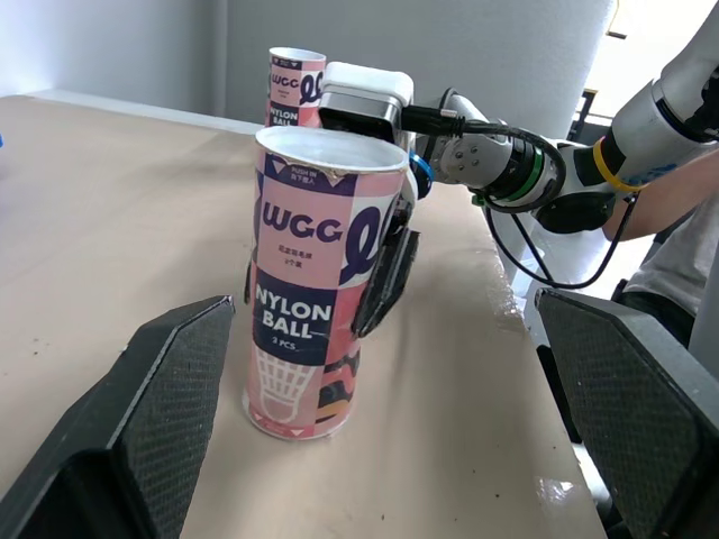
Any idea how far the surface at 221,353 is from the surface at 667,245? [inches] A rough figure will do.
approx 39 in
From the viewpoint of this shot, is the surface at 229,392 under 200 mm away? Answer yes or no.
No
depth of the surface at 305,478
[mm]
The depth is 213 mm.
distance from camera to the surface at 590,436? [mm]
Approximately 77 mm.
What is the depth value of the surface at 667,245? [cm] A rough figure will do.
It's about 86 cm away.
